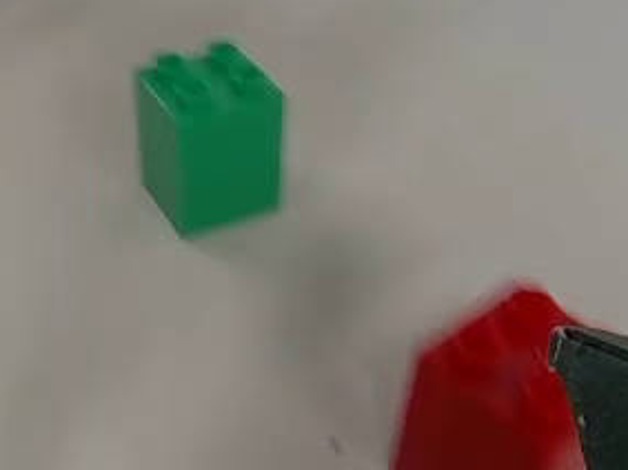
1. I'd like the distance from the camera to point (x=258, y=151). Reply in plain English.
Point (x=258, y=151) sits about 9.6 inches away.
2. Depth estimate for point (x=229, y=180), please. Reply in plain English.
Point (x=229, y=180) sits about 9.7 inches away.
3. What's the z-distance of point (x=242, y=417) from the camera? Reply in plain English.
That's 8.0 inches.
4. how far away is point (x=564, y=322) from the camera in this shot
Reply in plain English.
Estimated at 7.0 inches.
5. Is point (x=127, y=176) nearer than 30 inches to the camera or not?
yes
